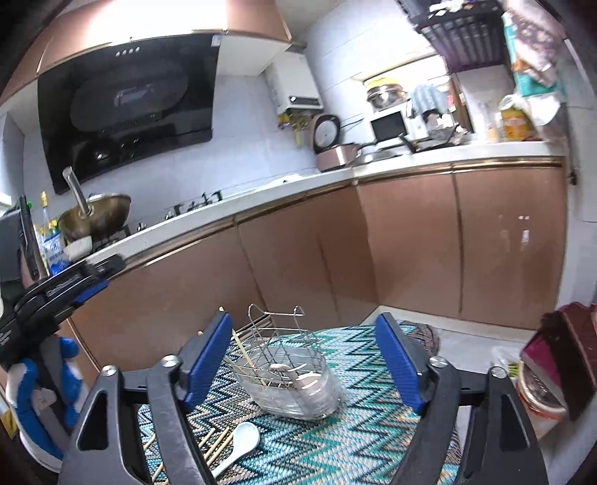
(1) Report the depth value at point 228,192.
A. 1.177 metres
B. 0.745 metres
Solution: A
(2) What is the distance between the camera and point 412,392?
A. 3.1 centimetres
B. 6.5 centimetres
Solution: B
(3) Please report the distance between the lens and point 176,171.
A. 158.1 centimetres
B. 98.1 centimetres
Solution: B
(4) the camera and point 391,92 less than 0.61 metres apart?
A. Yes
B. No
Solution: B
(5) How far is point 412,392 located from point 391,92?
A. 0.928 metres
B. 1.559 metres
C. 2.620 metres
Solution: B
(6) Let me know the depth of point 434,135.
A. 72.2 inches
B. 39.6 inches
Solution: B
